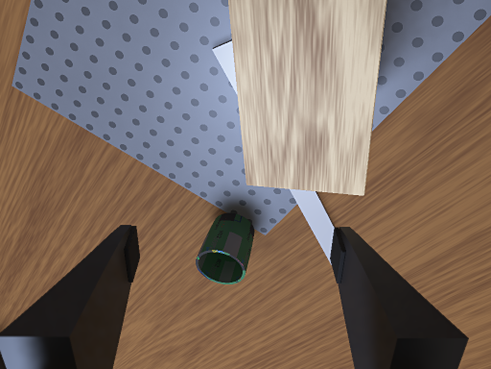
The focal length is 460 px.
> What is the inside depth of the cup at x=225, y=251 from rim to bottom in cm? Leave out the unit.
5
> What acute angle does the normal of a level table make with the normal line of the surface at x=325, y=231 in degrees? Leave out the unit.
0
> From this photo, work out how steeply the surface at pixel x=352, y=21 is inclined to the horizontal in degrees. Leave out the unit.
0
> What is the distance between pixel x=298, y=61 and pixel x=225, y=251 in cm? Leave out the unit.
24
